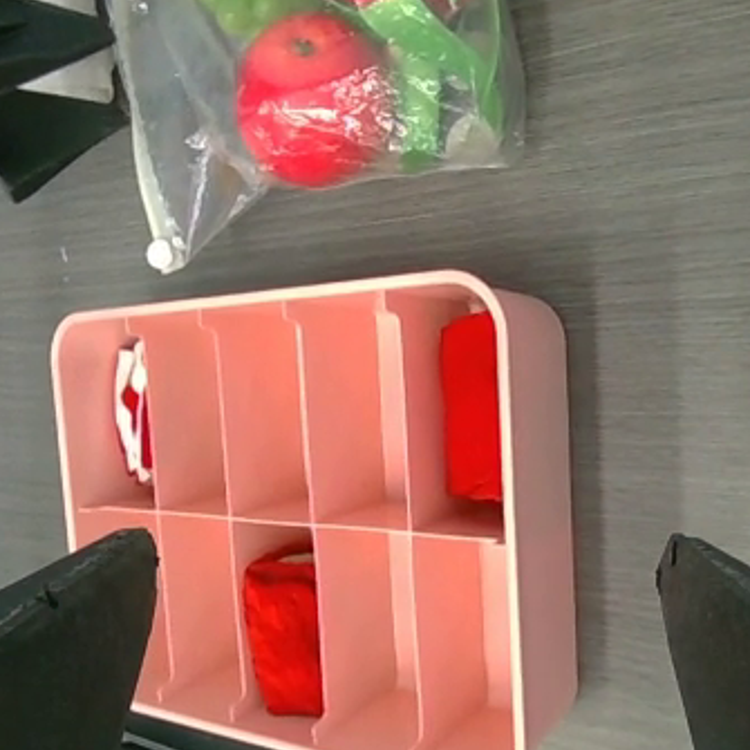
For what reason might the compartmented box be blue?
The compartmented box is not blue; it is pink.
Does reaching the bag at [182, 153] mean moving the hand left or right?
left
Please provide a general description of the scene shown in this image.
A pink box divided into compartments rests on a grey surface, with red items in some compartments and a red-and-white item in another. Above it lies a clear plastic bag containing red and green objects, including a round red one resembling a fruit. Dark gripper parts are visible at the edges of the image.
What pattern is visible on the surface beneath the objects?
Fine, streaked lines resembling wood grain
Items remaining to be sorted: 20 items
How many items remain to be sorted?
There are 20 items remaining to be sorted.
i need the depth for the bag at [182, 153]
0.471 meters
